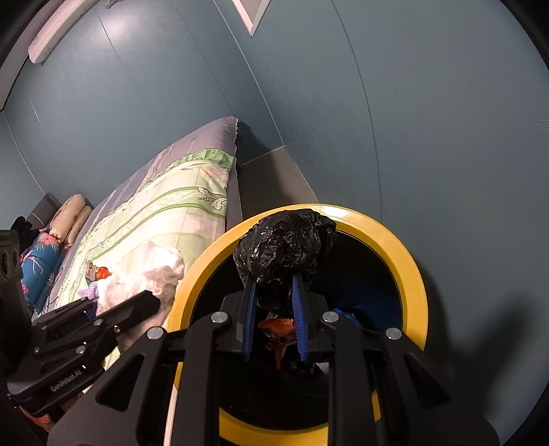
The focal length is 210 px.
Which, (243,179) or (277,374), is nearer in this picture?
(277,374)

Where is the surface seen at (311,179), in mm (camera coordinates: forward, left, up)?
(1052, -186, 222)

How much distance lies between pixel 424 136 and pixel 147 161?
6.484 feet

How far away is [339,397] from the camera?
4.1 centimetres

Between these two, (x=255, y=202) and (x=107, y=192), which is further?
(x=107, y=192)

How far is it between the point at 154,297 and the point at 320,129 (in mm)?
483

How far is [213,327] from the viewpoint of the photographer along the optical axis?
0.072 m

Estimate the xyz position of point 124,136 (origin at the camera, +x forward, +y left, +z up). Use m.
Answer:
(1.371, 1.308, 0.753)

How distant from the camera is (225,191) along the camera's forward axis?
614 millimetres

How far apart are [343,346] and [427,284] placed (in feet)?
0.798

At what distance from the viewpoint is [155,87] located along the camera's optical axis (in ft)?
3.936

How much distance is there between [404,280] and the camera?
155 mm

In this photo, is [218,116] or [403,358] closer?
[403,358]

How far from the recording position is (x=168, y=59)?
1.080m

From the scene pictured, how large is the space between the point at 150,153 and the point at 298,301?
6.323 feet

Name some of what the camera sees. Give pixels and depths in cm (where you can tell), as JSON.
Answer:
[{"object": "open bin", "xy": [408, 260], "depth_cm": 16.0}, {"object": "tissue", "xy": [154, 267]}, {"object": "crumpled black plastic bag", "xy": [284, 247], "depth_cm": 11.3}]

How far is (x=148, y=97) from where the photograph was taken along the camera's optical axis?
48.49 inches

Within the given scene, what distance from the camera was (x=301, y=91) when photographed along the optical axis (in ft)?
1.475
